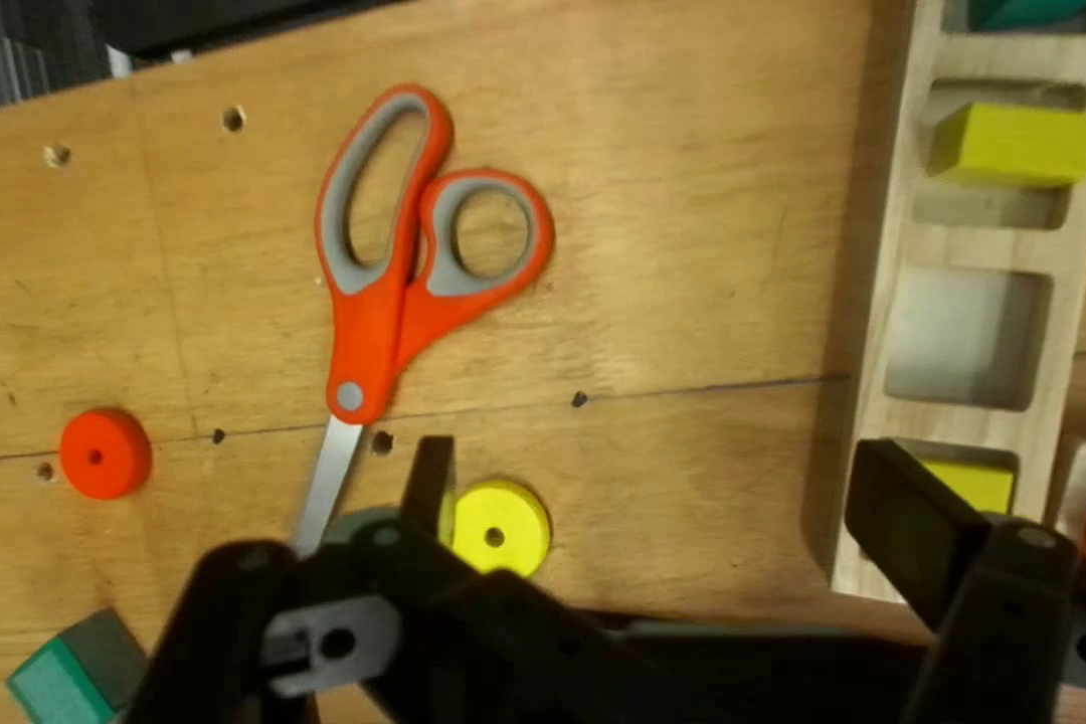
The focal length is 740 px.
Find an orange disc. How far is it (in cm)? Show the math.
Location: (105, 448)
Edges: (84, 413), (125, 494)
Size in the image = √((125 − 84)² + (494 − 413)²) = 91 px
Physical size ≈ 3.6 cm
Depth = focal length × physical size ÷ size in the image = 740 × 3.6 ÷ 91 = 29.3 cm
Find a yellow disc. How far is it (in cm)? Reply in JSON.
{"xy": [502, 521], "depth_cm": 25.7}
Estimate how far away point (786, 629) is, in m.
0.25
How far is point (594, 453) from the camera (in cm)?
25.8
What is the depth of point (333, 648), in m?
0.11
